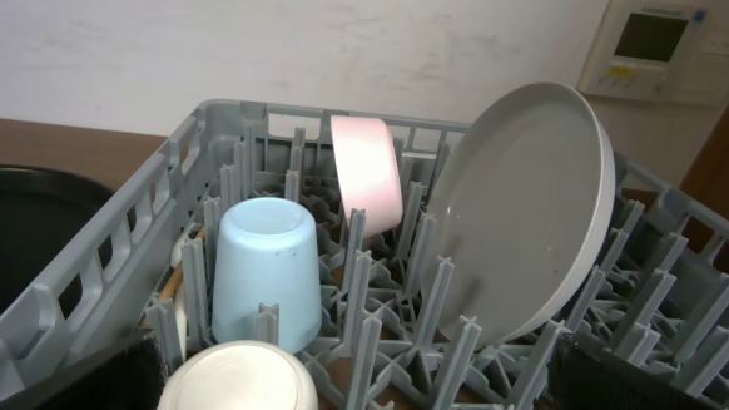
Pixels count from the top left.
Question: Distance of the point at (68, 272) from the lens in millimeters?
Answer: 201 millimeters

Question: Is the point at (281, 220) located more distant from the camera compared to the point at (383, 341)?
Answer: No

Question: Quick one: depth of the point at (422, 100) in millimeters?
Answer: 603 millimeters

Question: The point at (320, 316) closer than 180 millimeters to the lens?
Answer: No

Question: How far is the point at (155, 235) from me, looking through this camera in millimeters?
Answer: 306 millimeters

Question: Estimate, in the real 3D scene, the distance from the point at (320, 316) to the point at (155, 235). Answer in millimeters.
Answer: 141 millimeters

